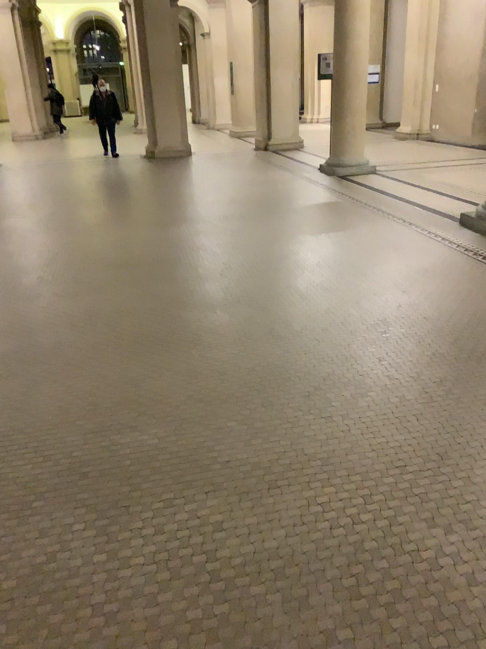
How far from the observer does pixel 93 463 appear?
2193mm

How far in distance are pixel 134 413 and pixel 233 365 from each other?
0.64 metres

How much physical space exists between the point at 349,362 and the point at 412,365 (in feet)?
1.07

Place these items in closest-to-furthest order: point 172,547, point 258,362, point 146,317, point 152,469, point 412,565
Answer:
point 412,565 → point 172,547 → point 152,469 → point 258,362 → point 146,317

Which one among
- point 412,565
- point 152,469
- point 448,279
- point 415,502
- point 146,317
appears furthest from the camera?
point 448,279

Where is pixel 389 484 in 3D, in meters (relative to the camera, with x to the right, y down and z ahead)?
(0.55, 0.62, 2.01)

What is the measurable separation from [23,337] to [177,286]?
1177 mm

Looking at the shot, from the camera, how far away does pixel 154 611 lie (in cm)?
154

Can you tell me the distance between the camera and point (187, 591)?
161 centimetres

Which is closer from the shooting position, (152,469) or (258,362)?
(152,469)

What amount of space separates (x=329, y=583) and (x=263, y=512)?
0.36m

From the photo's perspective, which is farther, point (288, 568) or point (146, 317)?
point (146, 317)

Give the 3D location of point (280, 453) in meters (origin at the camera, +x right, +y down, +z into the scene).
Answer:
(0.16, 0.56, 2.21)

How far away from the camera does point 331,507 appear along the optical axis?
1916 mm

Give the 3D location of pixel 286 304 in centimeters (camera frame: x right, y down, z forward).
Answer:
(30, -9, 368)

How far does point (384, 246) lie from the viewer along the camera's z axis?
488 cm

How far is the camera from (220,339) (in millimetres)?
3229

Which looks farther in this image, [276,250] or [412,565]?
[276,250]

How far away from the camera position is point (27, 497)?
2.03 meters

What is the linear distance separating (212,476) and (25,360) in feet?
5.11

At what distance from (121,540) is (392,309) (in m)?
2.35

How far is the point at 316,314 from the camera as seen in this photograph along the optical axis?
11.5 ft

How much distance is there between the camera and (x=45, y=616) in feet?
5.10
